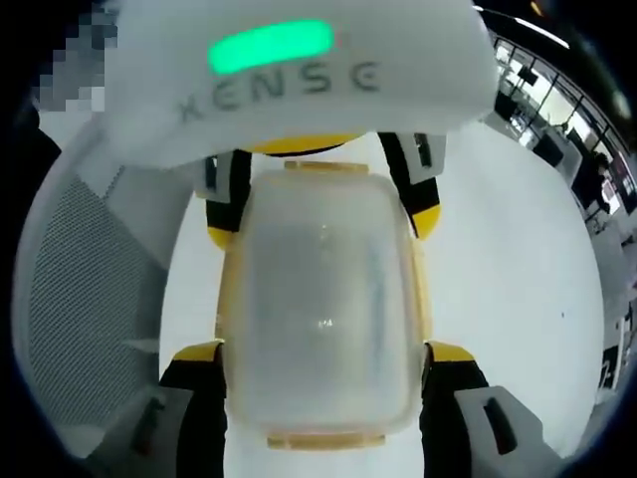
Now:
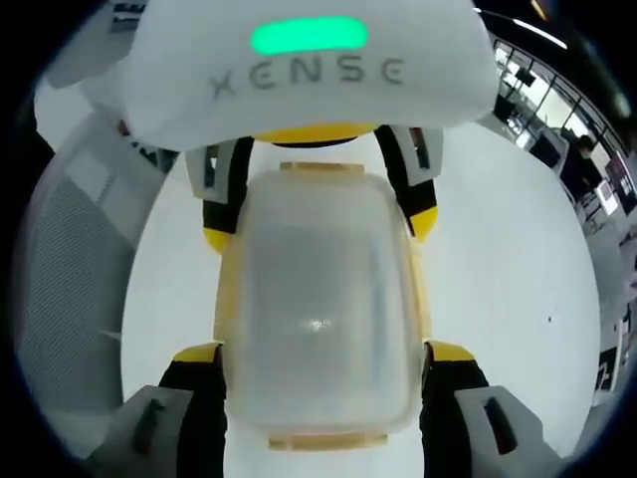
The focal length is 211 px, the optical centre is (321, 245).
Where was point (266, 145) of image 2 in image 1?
hidden
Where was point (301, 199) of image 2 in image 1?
[369, 207]
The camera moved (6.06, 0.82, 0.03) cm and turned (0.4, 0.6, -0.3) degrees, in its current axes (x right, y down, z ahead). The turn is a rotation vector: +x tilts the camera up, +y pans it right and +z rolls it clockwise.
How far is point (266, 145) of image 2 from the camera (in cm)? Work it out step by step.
Match in image 1: hidden, so can't triangulate
Estimated depth ≈ 25.7 cm
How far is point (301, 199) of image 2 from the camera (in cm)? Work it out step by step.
Match in image 1: (369, 207)
Lens distortion: small
With the camera's turn undone = (369, 207) rotated by (-0.4, -0.6, 0.3) degrees = (367, 209)
Disparity in x = 367 - 301 = 66 px
Pixels from centre = 367 - 321 = 46 px
Depth = (focal length × move right - pixels from centre × move ahead) / disparity = (211 × 6.06 - 46 × 0.03) / 66 = (1278.66 - 1.38) / 66 = 1277.28 / 66 = 19.4 cm
